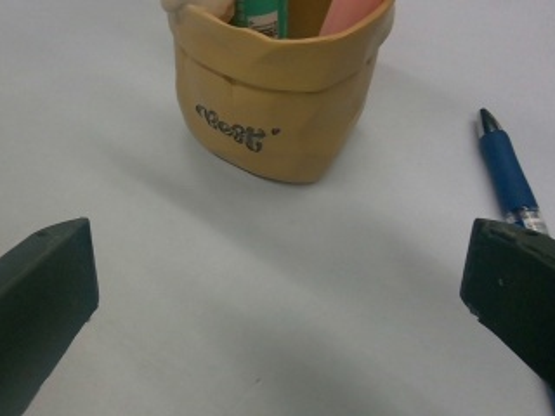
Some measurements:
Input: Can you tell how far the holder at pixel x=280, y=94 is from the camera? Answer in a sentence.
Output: Its depth is about 122mm.
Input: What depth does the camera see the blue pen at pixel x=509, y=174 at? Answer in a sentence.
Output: It's roughly 164mm from the lens.
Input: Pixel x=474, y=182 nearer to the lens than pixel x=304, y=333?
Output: No
